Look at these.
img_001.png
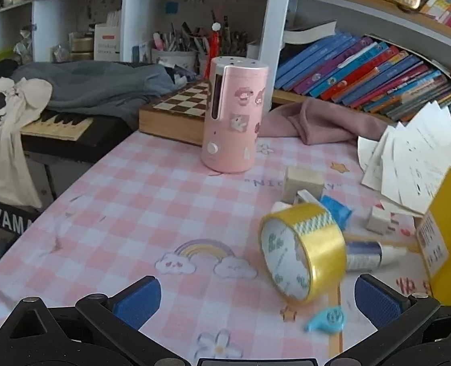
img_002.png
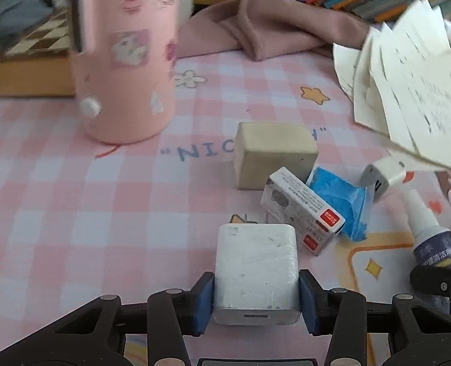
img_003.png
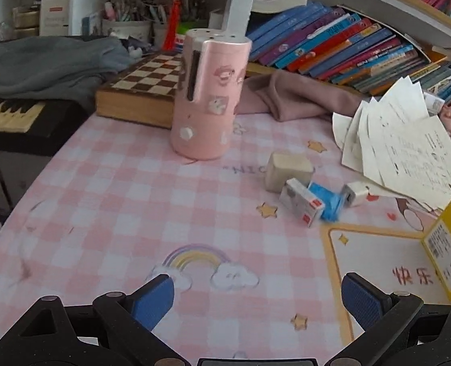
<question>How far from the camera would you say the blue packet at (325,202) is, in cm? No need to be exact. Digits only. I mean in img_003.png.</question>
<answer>35</answer>
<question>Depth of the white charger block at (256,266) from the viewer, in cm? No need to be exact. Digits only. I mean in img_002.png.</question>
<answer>14</answer>
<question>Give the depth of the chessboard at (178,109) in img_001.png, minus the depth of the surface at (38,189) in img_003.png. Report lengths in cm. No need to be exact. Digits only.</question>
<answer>22</answer>
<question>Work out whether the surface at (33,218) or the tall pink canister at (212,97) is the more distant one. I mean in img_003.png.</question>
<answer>tall pink canister at (212,97)</answer>
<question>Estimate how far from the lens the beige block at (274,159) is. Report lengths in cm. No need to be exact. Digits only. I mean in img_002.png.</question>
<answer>20</answer>
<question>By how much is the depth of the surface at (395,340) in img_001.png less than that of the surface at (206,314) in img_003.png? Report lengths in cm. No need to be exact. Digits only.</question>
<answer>18</answer>
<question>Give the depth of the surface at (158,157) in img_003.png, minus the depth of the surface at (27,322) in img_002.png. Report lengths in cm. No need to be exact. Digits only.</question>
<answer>26</answer>
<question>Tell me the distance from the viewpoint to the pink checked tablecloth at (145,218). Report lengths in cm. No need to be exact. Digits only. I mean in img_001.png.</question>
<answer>36</answer>
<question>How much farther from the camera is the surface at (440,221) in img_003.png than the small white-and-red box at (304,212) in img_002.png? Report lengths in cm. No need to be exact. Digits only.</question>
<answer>14</answer>
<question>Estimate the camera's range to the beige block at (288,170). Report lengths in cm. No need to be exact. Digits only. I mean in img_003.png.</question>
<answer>36</answer>
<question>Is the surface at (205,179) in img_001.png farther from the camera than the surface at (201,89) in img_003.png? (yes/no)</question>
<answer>Yes</answer>
